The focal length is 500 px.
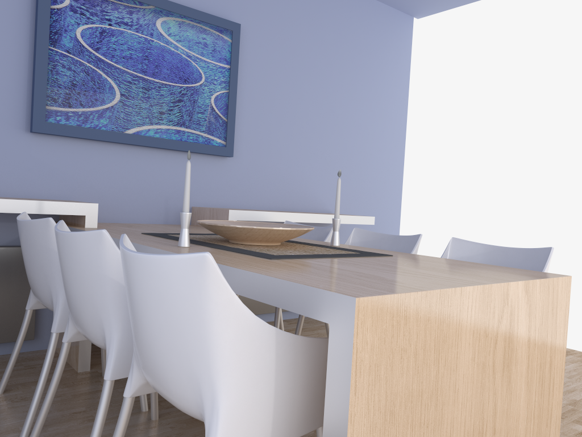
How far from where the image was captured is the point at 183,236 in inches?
71.0

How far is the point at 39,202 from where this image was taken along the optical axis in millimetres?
2341

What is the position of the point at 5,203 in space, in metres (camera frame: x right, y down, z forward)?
(-1.28, -0.07, 2.25)

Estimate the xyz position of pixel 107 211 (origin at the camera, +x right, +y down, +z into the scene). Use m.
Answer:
(-1.09, -0.04, 3.00)

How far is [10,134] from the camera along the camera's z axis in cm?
265

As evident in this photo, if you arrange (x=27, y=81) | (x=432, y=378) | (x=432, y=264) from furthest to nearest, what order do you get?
1. (x=27, y=81)
2. (x=432, y=264)
3. (x=432, y=378)

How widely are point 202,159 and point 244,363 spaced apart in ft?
8.23

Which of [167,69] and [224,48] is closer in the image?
[167,69]

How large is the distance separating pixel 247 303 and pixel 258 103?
4.70 ft

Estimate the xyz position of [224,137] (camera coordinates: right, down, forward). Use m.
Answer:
(-0.45, -0.54, 3.40)

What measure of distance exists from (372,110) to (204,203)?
1.84 meters

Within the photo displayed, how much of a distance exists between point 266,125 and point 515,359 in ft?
8.69

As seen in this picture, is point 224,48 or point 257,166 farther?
point 257,166

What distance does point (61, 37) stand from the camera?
2.72 m

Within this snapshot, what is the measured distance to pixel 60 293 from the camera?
189 cm

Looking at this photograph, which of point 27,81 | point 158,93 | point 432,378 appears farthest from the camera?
point 158,93

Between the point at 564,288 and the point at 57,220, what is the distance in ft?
8.23

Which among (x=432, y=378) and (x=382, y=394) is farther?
(x=432, y=378)

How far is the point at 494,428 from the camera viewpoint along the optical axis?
1362 mm

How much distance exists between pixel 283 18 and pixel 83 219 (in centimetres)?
216

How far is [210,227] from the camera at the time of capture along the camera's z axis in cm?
197

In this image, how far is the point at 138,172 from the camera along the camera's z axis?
10.2 feet

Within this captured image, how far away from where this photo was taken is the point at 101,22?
9.34 feet
